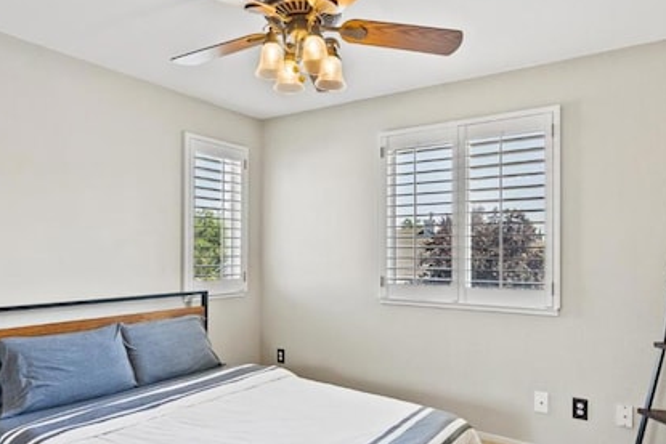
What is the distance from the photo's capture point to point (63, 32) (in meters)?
2.83

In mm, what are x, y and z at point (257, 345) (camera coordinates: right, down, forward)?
(-687, 1136, 4430)

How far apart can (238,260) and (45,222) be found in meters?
1.58

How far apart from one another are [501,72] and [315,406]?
246cm

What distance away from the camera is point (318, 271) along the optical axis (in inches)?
163

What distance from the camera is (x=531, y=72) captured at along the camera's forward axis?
323 centimetres

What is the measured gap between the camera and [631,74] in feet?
9.49

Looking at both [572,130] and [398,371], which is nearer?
[572,130]

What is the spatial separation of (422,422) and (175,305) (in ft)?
7.09

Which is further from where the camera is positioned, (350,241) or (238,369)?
(350,241)

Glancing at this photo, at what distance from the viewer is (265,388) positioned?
9.42 feet

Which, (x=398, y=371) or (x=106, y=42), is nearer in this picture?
(x=106, y=42)

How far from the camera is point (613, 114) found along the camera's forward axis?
2937mm

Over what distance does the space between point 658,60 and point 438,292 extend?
75.9 inches

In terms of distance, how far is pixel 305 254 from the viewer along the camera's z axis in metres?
4.23

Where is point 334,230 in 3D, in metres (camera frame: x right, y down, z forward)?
(0.02, 0.07, 4.07)

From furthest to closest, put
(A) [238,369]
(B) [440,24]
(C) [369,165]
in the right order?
(C) [369,165]
(A) [238,369]
(B) [440,24]

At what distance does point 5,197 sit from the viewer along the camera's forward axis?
2.84 m

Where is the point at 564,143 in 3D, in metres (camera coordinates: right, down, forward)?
(1.45, -0.49, 3.08)

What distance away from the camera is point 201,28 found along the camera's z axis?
272cm

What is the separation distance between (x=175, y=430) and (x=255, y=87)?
245 centimetres

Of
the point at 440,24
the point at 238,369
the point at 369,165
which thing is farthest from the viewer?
the point at 369,165

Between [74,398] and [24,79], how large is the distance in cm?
186
